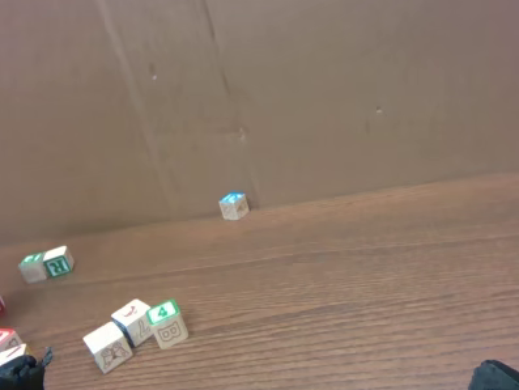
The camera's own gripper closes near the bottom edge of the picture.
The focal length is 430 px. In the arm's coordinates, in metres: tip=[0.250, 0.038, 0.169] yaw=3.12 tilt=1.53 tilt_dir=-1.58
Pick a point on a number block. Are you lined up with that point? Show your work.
Number block: pixel (165, 319)
Where the gripper would land, going straight down: below the picture
Gap right in the picture ≈ -0.137 m
Gap up in the picture ≈ 0.242 m
Picture right, in the arm's axes = (cos(yaw), sin(yaw)) = (cos(3.12), sin(3.12)) = (-1.000, 0.022)
Picture up, in the arm's axes = (-sin(yaw), cos(yaw)) = (-0.022, -1.000)
Move = gap right · picture right + gap up · picture up = -0.137 · (-1.000, 0.022) + 0.242 · (-0.022, -1.000) = (0.132, -0.245) m
Goal = tip + move = (0.250, 0.038) + (0.132, -0.245) = (0.382, -0.207) m
Length of the move = √(0.132² + (-0.245)²) = 0.278 m
Lined up (within 0.02 m)? 0.278 ≥ 0.02, so no
